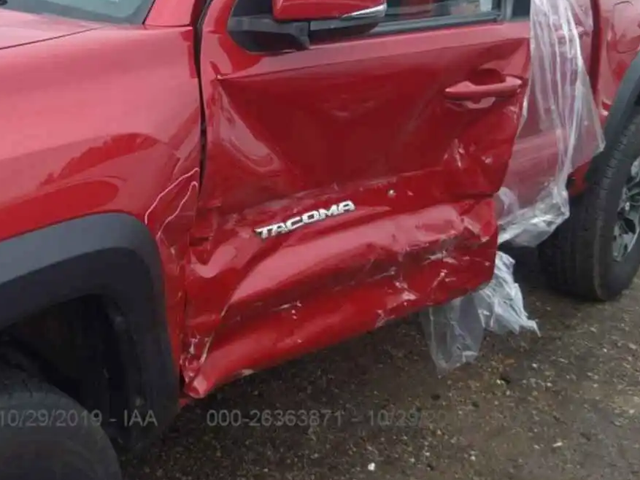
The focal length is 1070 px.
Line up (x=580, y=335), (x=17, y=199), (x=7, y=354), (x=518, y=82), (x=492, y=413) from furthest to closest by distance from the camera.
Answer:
(x=580, y=335)
(x=492, y=413)
(x=518, y=82)
(x=7, y=354)
(x=17, y=199)

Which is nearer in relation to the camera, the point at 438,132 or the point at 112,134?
the point at 112,134

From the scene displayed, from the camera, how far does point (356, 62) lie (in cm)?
252

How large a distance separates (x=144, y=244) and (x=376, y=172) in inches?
35.9

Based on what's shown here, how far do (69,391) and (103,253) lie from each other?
18.9 inches

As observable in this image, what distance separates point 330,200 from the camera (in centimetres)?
262

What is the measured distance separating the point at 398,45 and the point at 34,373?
3.91 feet

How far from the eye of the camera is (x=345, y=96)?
2.52m

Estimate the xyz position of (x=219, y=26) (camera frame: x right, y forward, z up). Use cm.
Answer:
(-21, 220, 45)

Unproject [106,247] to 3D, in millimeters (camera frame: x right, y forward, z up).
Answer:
(-378, 1877, -15)

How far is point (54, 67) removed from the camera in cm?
187

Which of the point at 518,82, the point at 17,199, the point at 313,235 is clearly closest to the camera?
the point at 17,199

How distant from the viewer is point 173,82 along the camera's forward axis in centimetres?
208

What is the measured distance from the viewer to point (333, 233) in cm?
266

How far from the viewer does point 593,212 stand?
14.2ft

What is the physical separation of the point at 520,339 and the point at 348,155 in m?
1.98

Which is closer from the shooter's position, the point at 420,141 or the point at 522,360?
the point at 420,141

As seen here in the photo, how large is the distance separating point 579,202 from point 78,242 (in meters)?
2.87

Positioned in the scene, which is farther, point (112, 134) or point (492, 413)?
point (492, 413)

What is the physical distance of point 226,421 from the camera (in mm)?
3426

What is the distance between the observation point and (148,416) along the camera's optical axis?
221cm

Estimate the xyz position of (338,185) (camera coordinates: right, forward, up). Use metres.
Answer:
(0.04, 2.64, 0.13)

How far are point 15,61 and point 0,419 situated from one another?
0.62 meters
